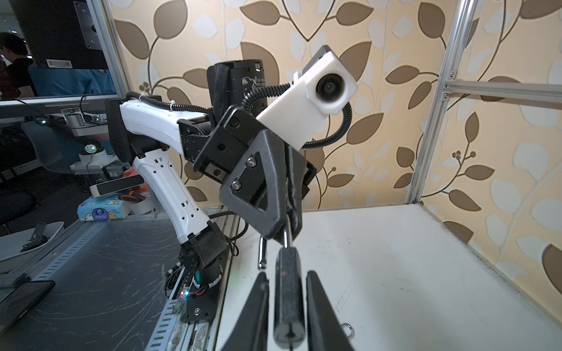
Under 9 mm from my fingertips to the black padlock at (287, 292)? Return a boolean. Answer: False
